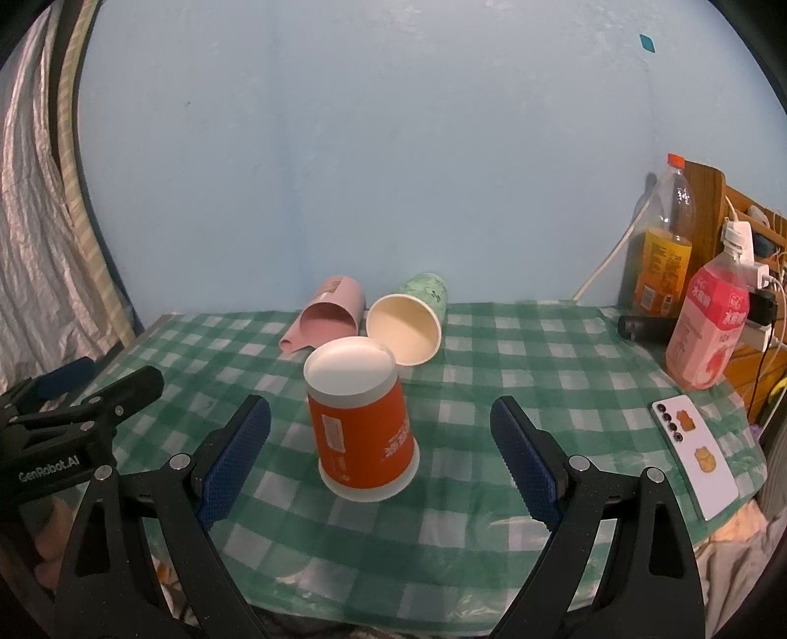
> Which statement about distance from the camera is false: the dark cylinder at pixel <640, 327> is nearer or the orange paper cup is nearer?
the dark cylinder is nearer
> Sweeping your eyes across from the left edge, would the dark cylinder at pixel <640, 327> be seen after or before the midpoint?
after
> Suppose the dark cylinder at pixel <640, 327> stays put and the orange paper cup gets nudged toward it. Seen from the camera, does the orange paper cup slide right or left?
right
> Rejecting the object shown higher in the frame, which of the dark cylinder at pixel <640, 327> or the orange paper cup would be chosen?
the orange paper cup
